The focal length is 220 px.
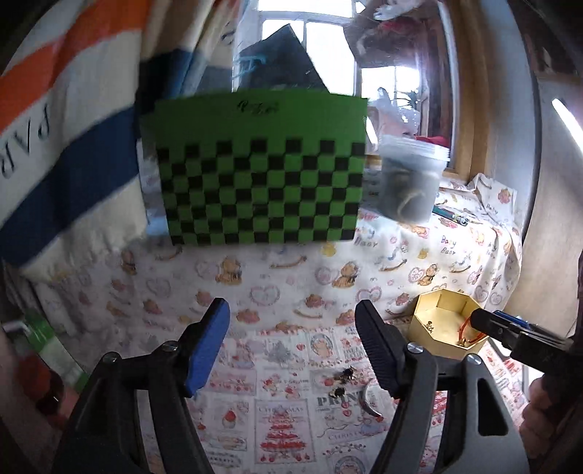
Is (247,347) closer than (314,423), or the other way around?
(314,423)

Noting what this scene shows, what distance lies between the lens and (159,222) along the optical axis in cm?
23.1

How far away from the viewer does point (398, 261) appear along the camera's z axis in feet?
0.834

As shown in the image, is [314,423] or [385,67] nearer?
[314,423]

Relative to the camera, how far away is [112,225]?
0.498 feet

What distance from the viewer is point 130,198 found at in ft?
0.515

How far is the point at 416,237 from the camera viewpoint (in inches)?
9.32

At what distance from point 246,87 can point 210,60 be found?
16.47 inches

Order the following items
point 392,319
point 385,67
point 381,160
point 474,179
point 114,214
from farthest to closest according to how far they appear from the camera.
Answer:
1. point 385,67
2. point 474,179
3. point 392,319
4. point 381,160
5. point 114,214

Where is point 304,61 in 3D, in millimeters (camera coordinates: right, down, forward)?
(39, -474, 442)

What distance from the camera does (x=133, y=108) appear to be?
13.3cm

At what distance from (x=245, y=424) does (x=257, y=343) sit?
4.32 inches

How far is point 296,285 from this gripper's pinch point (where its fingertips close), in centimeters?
12.3

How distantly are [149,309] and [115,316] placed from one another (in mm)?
82

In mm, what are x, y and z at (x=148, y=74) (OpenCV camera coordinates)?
(-141, -168, 141)

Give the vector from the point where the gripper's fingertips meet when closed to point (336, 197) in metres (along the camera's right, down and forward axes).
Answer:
(0.040, -0.074, 0.054)

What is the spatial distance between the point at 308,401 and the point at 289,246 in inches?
6.53

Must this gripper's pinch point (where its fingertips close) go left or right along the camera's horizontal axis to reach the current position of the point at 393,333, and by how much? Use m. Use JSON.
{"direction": "right", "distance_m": 0.043}

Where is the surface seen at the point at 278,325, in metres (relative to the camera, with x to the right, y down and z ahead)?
(-0.015, 0.108, 0.283)

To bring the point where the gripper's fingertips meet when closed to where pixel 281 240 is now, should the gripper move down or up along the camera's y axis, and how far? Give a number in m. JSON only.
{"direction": "up", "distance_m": 0.038}

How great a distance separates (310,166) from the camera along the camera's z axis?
6.66 inches

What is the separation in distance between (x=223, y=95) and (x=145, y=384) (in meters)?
0.177

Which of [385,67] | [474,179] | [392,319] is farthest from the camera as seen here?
[385,67]

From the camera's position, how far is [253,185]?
0.172 metres

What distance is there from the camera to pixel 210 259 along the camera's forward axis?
22.5 cm

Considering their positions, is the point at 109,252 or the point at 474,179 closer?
the point at 109,252
